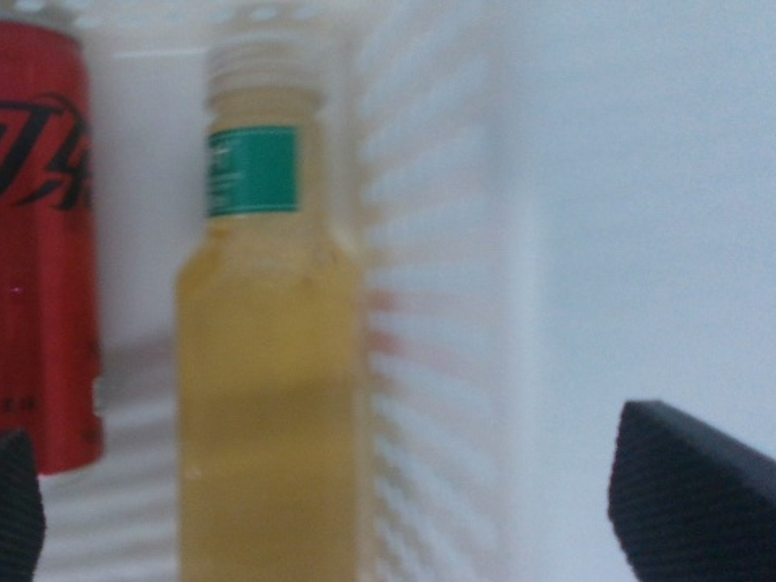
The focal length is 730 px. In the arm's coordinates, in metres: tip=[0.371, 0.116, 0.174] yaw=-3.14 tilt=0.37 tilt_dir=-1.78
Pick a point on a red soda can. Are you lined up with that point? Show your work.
Red soda can: at (0, 243)
Where the gripper would land: (283, 382)
Error right in the picture ≈ -0.082 m
Error up in the picture ≈ 0.045 m
Picture right, in the arm's axes = (cos(yaw), sin(yaw)) = (cos(-3.14), sin(-3.14)) = (-1.000, -0.002)
Picture up, in the arm's axes = (-sin(yaw), cos(yaw)) = (0.002, -1.000)
Move = error right × picture right + error up × picture up = -0.082 × (-1.000, -0.002) + 0.045 × (0.002, -1.000) = (0.082, -0.045) m
Target = tip + move = (0.371, 0.116) + (0.082, -0.045) = (0.453, 0.071) m
Distance to move = √(0.082² + (-0.045)²) = 0.094 m
Lined up (within 0.02 m)? 0.094 ≥ 0.02, so no
